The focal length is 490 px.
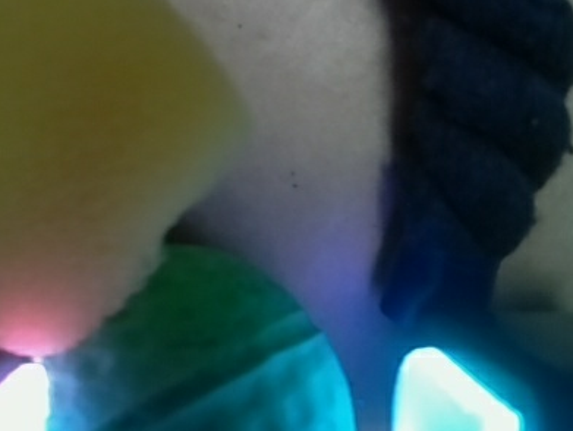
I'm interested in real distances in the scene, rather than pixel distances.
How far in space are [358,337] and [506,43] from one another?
39 mm

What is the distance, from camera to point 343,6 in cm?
5.2

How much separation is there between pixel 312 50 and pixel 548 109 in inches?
0.99

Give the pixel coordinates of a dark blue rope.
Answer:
(477, 50)

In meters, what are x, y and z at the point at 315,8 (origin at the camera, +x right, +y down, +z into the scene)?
(0.003, -0.022, 0.051)

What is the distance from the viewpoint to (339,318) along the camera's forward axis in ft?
0.210

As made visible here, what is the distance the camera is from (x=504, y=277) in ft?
0.215

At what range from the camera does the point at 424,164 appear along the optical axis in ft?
0.185

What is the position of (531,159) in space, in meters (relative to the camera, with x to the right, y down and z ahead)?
(0.026, -0.006, 0.054)

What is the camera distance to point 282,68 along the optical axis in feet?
0.173

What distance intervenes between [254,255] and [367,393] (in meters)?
0.026

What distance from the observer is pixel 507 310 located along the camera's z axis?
67 millimetres

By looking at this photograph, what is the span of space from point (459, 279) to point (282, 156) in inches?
1.02

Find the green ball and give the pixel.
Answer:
(205, 402)

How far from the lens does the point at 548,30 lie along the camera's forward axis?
0.160 ft

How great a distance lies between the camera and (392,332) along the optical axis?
0.066 m
